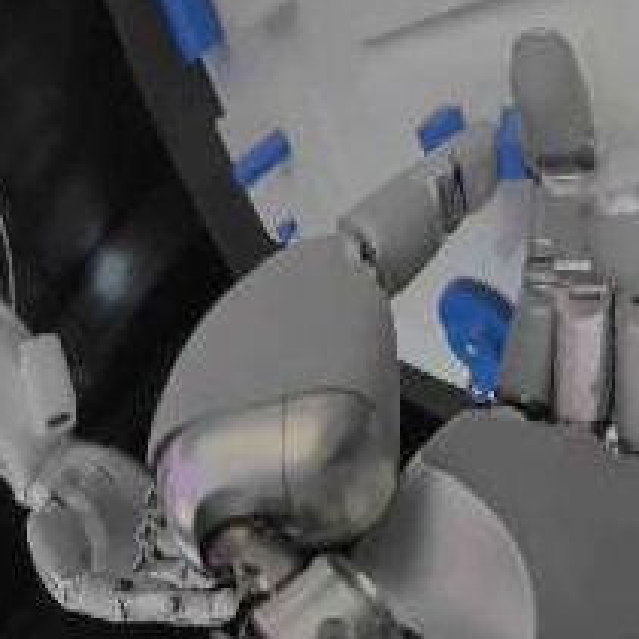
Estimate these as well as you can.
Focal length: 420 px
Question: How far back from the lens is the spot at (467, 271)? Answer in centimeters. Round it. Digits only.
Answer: 21

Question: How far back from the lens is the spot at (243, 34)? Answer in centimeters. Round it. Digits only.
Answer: 25

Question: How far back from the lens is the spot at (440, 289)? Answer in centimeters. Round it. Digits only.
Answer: 24

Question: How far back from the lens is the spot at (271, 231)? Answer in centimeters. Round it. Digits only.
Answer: 38

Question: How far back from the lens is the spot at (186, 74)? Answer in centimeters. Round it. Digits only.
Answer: 39

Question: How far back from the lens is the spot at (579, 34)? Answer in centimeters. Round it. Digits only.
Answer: 9

